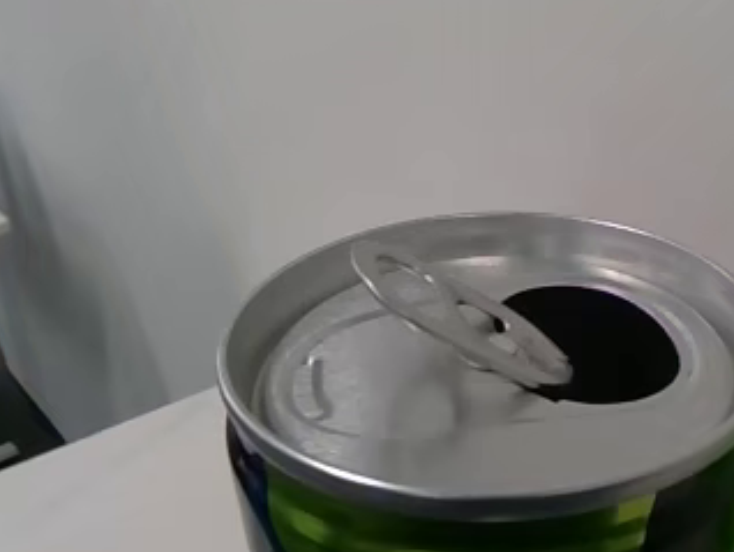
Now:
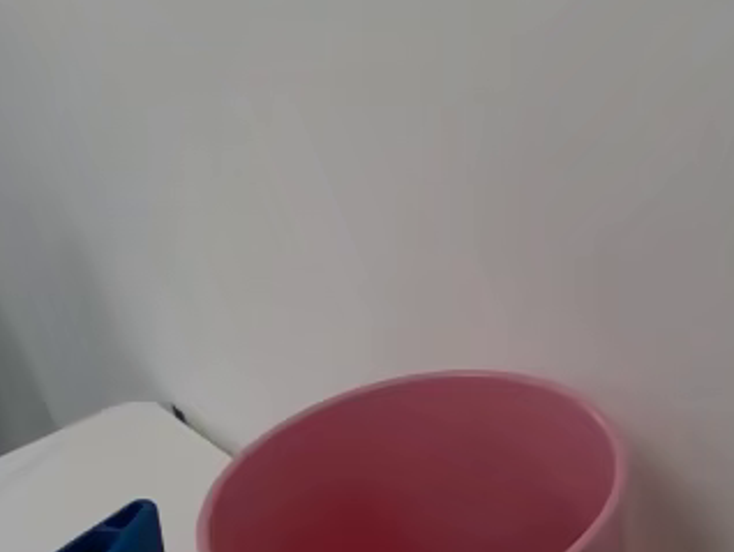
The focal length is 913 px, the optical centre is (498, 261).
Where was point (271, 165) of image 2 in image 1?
[422, 161]
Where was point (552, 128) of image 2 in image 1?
[664, 130]
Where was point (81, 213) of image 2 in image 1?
[230, 206]
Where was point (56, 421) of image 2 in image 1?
[173, 398]
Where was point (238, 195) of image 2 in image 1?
[389, 186]
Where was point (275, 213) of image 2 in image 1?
[422, 201]
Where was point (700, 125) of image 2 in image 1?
out of view
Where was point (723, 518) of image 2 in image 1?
out of view
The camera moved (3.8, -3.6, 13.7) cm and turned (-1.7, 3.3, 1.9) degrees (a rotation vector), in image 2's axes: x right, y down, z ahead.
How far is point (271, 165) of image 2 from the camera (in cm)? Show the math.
Match in image 1: (422, 161)
Lens distortion: small
Corrected for the turn = (422, 161) rotated by (1.7, -3.3, -1.9) degrees = (365, 136)
Parallax in x = 365 - 271 = 94 px
Pixels from centre = 365 - 498 = -133 px
Depth = (focal length × move right - pixels from centre × move ahead) / parallax = (913 × 3.8 - (-133) × 13.7) / 94 = (3469.4 - (-1822.1)) / 94 = 5291.5 / 94 = 56.3 cm
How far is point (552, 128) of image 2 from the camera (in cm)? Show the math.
Match in image 1: (664, 130)
Lens distortion: small
Corrected for the turn = (664, 130) rotated by (1.7, -3.3, -1.9) degrees = (606, 99)
Parallax in x = 606 - 552 = 54 px
Pixels from centre = 606 - 498 = 108 px
Depth = (focal length × move right - pixels from centre × move ahead) / parallax = (913 × 3.8 - 108 × 13.7) / 54 = (3469.4 - 1479.6) / 54 = 1989.8 / 54 = 36.8 cm
